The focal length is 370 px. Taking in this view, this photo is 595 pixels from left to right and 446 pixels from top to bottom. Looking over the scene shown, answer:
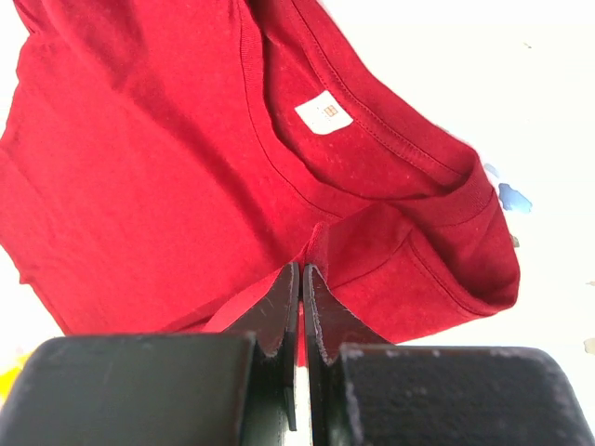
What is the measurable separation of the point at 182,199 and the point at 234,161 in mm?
74

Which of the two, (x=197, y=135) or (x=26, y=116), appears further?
(x=26, y=116)

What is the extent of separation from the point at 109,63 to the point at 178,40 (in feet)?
0.220

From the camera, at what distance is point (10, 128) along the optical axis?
0.427m

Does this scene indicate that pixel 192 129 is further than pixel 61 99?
No

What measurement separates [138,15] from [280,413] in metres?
0.307

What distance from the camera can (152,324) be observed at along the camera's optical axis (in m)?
0.432

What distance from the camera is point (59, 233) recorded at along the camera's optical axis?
0.462m

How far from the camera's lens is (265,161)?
0.264 m

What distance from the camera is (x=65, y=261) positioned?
1.586 ft

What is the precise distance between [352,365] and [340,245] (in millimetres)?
197

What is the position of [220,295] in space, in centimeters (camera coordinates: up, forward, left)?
(-6.2, 34.3, 7.9)

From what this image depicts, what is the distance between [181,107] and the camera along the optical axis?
0.282m

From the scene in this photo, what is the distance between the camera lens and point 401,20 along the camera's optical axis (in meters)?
0.194

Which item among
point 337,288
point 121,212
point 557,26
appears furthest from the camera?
point 121,212

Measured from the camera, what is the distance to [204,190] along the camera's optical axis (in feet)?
0.987

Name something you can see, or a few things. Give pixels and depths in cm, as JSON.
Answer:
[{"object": "table", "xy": [483, 56], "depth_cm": 18.2}, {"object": "white neck label", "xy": [324, 113], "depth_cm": 21.6}]

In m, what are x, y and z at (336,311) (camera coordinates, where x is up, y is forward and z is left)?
(-0.021, 0.094, -0.008)
